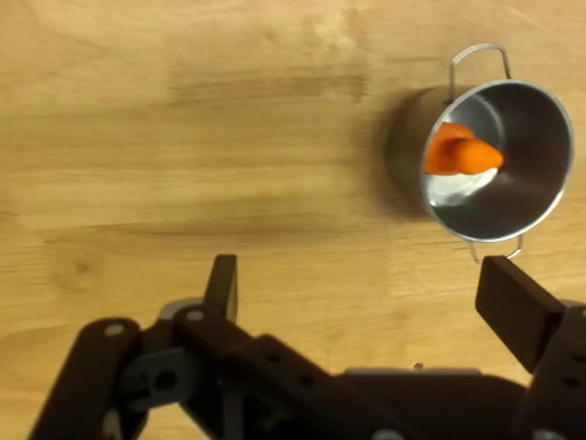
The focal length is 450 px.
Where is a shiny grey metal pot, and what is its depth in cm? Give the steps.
Pixel: (488, 209)
Opposite edges: (424, 90), (549, 212)
Span in pixels = sqrt((549 - 424)^2 + (212 - 90)^2) = 175 px
Actual span ≈ 11.4 cm
Distance = focal length * actual span / span in pixels = 450 * 11.4 / 175 = 29.3 cm
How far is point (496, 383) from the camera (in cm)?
9.3
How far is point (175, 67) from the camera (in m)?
0.296
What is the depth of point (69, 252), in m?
0.327
